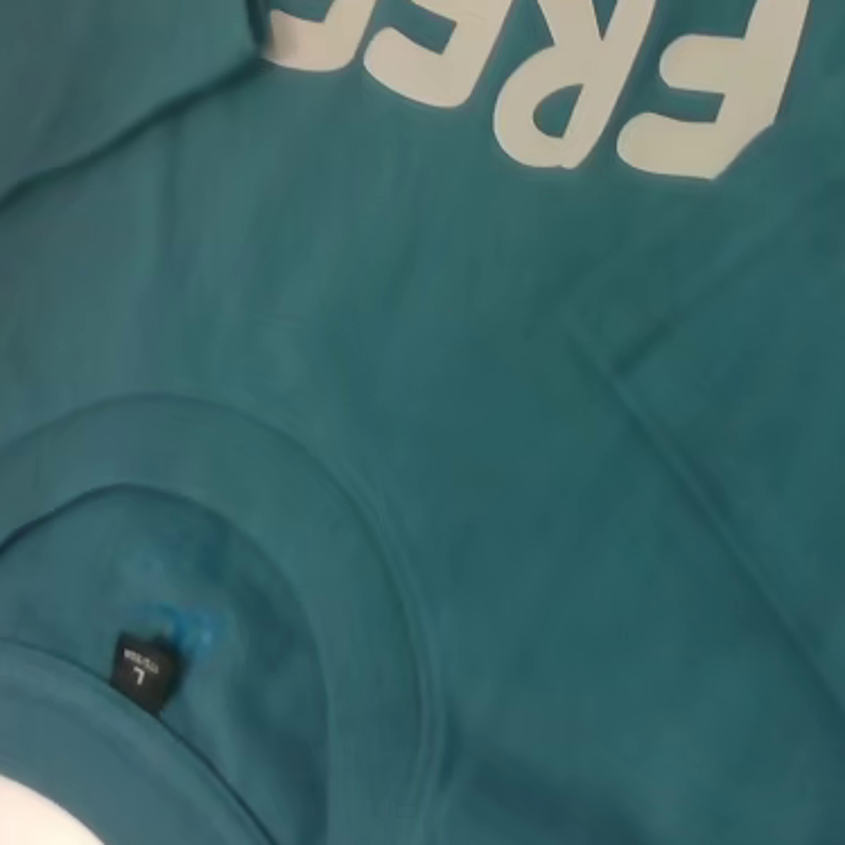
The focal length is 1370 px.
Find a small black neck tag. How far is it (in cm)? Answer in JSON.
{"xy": [147, 667], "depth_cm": 32.2}
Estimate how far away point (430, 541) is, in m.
0.300
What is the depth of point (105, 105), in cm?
38.0
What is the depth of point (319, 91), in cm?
35.0
